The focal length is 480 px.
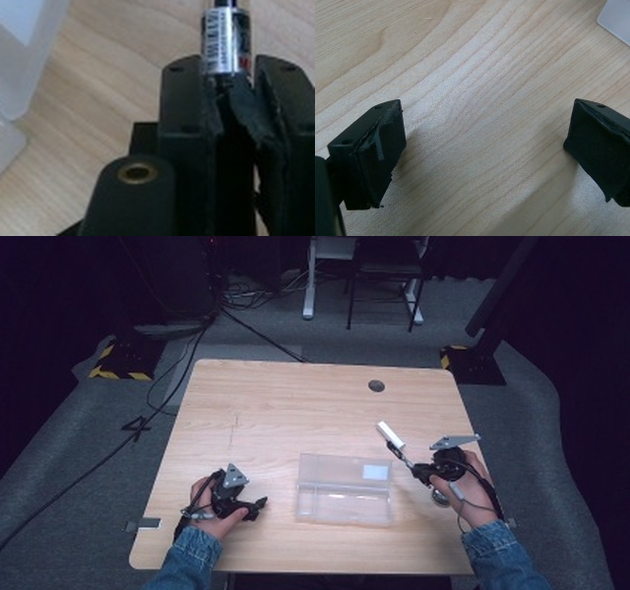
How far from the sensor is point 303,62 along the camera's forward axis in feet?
0.537

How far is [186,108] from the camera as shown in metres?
0.086

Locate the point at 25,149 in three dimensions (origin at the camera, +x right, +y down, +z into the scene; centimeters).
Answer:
(-4.4, 1.0, 16.7)

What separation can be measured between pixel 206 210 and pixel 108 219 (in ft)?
0.073

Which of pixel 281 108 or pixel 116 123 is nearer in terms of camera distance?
pixel 281 108

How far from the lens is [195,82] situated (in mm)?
96

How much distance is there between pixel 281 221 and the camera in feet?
0.261

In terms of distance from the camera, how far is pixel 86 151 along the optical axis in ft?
0.539

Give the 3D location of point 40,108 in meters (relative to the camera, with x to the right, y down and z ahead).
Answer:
(-0.040, -0.004, 0.170)

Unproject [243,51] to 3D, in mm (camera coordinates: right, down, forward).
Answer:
(18, -14, 97)

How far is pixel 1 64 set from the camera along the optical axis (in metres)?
0.147

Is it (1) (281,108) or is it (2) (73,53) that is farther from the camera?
(2) (73,53)

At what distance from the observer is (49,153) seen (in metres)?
0.165

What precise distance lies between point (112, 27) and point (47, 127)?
0.140ft

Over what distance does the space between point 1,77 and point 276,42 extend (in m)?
0.093

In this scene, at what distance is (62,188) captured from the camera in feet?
0.532

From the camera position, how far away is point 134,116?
0.165 metres

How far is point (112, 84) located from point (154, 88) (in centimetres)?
1.5

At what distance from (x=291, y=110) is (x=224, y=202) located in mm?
21

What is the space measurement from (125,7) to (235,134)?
3.93 inches
